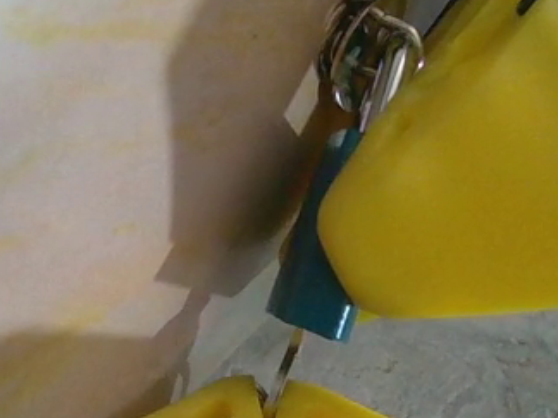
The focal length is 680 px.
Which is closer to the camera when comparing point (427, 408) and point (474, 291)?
point (474, 291)

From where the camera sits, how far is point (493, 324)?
37.9 cm

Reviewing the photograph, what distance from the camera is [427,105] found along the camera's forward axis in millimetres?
77

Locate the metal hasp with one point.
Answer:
[374,55]

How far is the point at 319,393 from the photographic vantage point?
0.087 meters

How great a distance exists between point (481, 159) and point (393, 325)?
0.842ft

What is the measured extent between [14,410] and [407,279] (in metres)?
0.047

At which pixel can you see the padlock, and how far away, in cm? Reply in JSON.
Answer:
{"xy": [316, 274], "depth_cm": 8.8}

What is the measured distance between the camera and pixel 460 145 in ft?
0.247

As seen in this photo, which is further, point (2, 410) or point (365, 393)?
point (365, 393)

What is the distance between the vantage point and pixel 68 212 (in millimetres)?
56

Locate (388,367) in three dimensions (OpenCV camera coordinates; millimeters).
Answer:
(48, 70, 305)

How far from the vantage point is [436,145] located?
0.076 meters

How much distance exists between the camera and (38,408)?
2.52 inches

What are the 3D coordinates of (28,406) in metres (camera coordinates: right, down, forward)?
(-0.023, 0.018, 0.063)

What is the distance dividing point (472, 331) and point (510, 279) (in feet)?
0.977

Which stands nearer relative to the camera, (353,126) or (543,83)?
(543,83)

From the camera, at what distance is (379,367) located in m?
0.301
